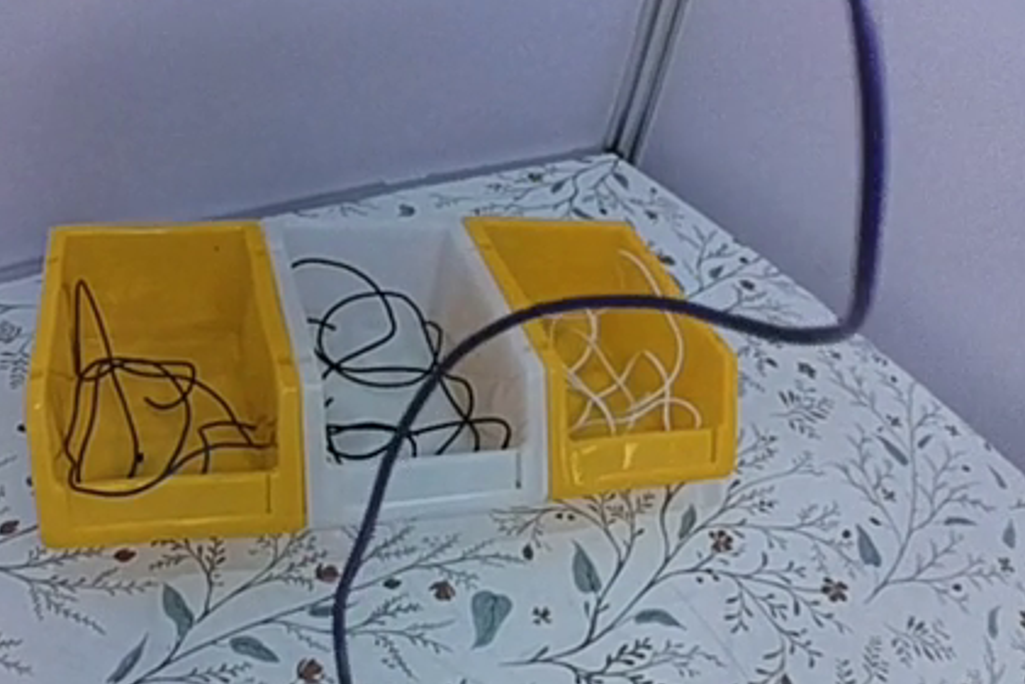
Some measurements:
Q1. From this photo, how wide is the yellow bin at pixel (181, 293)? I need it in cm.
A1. ~12.1 cm.

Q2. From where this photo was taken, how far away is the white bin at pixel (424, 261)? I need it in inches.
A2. ~19.0 in.

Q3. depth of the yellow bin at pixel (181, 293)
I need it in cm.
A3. ~46.5 cm.

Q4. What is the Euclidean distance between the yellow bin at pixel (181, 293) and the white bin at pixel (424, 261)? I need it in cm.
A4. ~14.2 cm.

